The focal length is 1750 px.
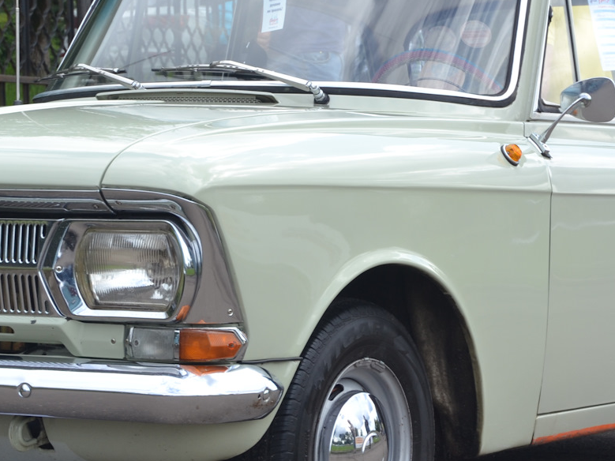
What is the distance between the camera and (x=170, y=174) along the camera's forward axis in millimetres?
3866

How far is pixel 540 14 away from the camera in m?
5.20

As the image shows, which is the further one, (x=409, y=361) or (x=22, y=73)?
(x=22, y=73)

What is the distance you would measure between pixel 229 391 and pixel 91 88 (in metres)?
1.73

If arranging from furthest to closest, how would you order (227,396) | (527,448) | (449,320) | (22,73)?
1. (22,73)
2. (527,448)
3. (449,320)
4. (227,396)

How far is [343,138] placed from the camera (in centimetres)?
440

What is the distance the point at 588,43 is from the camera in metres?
5.47

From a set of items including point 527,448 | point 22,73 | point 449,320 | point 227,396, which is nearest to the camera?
point 227,396

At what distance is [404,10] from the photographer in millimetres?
5100

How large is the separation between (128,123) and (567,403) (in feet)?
5.28

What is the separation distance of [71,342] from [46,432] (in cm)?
23

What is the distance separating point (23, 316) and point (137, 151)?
469 mm

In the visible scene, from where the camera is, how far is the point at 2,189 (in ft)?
13.1

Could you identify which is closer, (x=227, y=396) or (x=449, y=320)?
(x=227, y=396)

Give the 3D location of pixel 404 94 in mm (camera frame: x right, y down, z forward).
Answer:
(274, -384, 4957)

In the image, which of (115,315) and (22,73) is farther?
(22,73)

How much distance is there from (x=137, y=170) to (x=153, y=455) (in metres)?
0.65

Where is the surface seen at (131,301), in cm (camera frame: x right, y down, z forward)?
(-40, 16, 396)

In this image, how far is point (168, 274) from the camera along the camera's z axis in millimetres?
3930

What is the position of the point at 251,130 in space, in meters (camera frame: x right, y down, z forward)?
(-0.14, -0.24, 4.24)

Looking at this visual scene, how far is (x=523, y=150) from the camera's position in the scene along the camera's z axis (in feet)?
16.2

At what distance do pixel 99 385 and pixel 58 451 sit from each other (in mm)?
288

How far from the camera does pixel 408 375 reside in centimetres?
450
